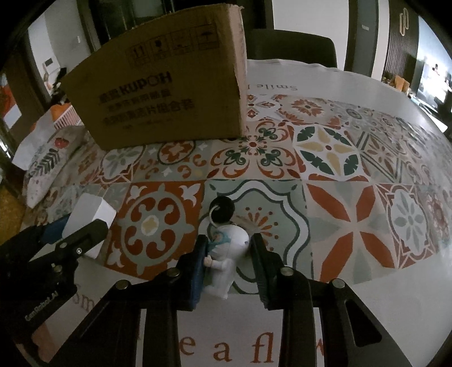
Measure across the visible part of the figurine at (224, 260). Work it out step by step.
True span ≈ 1.9 cm
Edges: (207, 253), (236, 265)
Span in the image = √((236 - 207)² + (265 - 253)²) = 31 px
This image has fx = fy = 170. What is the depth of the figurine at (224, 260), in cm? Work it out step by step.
Depth = focal length · true span / span in the image = 170 · 1.9 / 31 = 10.4 cm
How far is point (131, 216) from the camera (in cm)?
15.4
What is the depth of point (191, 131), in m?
0.19
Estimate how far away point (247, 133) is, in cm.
19.9
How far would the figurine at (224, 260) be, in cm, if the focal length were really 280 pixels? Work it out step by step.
Depth = focal length · true span / span in the image = 280 · 1.9 / 31 = 17.2 cm
